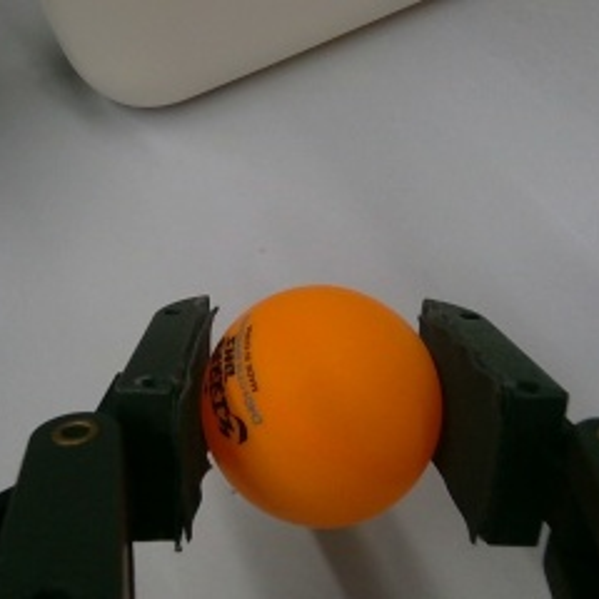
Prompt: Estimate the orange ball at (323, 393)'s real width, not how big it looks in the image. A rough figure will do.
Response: Around 4 centimeters, I'd say.

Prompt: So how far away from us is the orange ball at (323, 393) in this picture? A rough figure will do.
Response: Approximately 7 centimeters.

